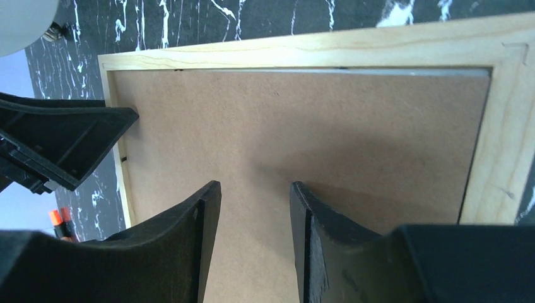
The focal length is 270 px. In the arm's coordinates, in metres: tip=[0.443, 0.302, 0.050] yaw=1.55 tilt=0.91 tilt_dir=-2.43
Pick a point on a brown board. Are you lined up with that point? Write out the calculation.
Brown board: pixel (368, 136)
Spot straight below the gripper: (279, 176)
Error right in the picture ~ 0.052 m
Error up in the picture ~ 0.031 m
Picture right, in the arm's axes = (cos(yaw), sin(yaw)) = (cos(1.55), sin(1.55)) = (0.021, 1.000)
Picture up, in the arm's axes = (-sin(yaw), cos(yaw)) = (-1.000, 0.021)
Move = error right * picture right + error up * picture up = 0.052 * (0.021, 1.000) + 0.031 * (-1.000, 0.021) = (-0.030, 0.053) m
New position = tip + move = (0.443, 0.302) + (-0.030, 0.053) = (0.413, 0.355) m
Length of the move = sqrt((-0.030)**2 + 0.053**2) = 0.061 m
Lined up (within 0.02 m)? 0.061 >= 0.02, so no
